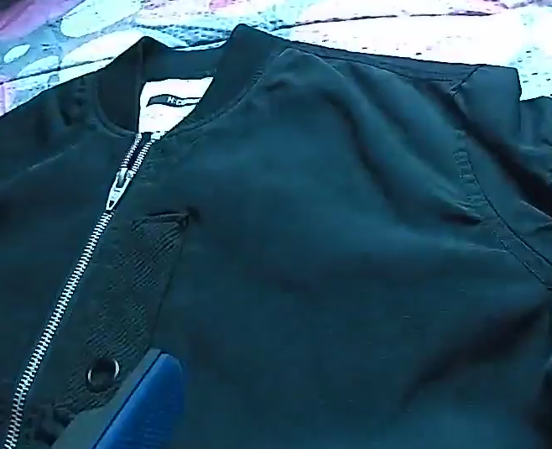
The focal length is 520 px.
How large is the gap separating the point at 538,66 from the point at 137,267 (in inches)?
10.25

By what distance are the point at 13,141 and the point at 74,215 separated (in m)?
0.126

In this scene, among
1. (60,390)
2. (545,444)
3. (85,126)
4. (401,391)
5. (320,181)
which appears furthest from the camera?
(85,126)

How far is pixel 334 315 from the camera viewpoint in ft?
0.616

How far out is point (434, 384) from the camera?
0.157m

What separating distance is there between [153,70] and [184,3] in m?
0.134

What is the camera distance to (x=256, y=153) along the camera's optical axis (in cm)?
26.9

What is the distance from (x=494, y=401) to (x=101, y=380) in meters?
0.149

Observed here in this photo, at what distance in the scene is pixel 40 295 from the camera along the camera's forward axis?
0.785ft

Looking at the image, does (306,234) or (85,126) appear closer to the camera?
(306,234)

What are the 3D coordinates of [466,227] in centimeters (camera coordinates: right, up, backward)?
(7.6, -0.1, -19.6)

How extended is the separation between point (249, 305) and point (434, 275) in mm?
73

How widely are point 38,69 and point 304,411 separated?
1.453 feet

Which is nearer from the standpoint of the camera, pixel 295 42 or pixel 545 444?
pixel 545 444

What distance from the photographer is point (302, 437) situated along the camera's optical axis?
16.0cm

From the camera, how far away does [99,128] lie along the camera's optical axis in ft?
1.116

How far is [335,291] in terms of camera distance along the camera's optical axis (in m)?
0.195

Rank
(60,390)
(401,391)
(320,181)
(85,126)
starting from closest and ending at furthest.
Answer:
1. (401,391)
2. (60,390)
3. (320,181)
4. (85,126)

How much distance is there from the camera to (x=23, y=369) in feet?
0.686

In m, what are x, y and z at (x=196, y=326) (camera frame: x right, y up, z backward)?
(-0.033, -0.041, -0.204)

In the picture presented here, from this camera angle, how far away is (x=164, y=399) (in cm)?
11.2

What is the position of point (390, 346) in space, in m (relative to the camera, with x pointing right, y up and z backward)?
(0.039, -0.042, -0.172)

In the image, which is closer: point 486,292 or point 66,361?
point 486,292
